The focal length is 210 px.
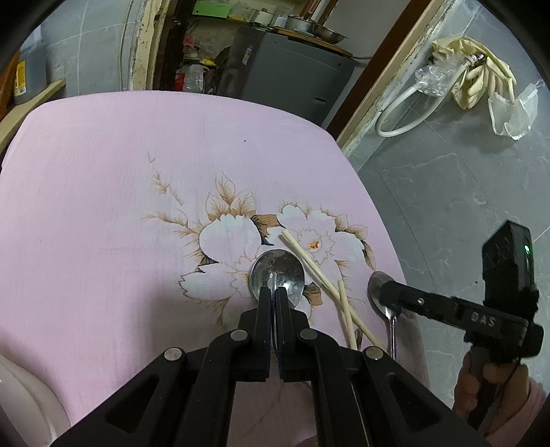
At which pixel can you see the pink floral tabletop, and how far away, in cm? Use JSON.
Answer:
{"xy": [103, 206], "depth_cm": 13.1}

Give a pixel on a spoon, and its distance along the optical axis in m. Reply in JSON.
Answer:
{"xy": [277, 272], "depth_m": 0.146}

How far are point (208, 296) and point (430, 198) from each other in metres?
0.70

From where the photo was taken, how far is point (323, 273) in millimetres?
178

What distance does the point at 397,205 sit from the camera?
0.65m

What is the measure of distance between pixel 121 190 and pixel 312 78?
3.228ft

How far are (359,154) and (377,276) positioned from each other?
0.70 meters

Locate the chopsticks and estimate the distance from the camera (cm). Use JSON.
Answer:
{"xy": [309, 263], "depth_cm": 17.6}

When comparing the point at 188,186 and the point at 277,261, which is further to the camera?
the point at 188,186

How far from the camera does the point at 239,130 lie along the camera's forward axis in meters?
0.23

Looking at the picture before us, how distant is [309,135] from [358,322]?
25.6cm

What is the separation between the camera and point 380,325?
0.17m

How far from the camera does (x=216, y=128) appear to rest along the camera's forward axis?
0.704 feet

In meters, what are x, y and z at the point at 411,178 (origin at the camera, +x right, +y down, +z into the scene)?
(0.479, -0.209, 0.586)

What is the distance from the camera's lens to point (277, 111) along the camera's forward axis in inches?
10.86

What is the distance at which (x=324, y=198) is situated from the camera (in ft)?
0.75

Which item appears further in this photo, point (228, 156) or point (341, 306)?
point (228, 156)

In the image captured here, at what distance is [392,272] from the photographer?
0.21 meters

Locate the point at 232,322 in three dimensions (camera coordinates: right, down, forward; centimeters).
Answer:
(-2.5, 5.4, 13.0)

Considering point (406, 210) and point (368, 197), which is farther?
point (406, 210)
